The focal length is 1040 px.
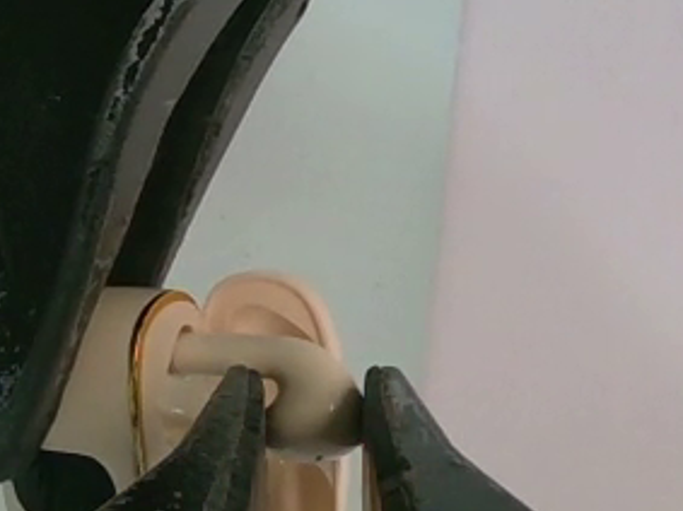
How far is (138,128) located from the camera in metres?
0.12

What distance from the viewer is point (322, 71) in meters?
0.66

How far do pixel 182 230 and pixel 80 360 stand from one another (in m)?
0.03

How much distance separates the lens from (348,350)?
0.71 metres

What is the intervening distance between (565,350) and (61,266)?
682mm

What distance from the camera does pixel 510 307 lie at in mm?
803

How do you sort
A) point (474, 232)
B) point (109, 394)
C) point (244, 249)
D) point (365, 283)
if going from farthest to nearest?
1. point (474, 232)
2. point (365, 283)
3. point (244, 249)
4. point (109, 394)

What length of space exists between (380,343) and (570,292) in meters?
0.15

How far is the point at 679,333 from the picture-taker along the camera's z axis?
74.0 cm

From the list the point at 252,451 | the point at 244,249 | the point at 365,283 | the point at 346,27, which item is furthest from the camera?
the point at 365,283

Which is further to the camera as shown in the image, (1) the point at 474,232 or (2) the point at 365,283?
(1) the point at 474,232

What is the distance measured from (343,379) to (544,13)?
28.40 inches

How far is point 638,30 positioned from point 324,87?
0.885ft

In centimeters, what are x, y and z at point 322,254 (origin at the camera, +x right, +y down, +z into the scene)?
(-1.3, -0.1, 67.1)

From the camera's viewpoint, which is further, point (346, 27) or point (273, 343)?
point (346, 27)

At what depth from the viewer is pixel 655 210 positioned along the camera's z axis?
29.87 inches

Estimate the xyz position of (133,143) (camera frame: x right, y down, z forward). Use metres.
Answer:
(-0.024, -0.013, 0.121)

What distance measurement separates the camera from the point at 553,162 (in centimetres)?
79.9

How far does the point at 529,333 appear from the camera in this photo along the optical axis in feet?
2.60

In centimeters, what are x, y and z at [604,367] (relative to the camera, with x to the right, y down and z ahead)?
(19.2, 8.2, 76.4)

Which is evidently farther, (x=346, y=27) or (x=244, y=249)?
(x=346, y=27)

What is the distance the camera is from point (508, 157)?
81.8 cm
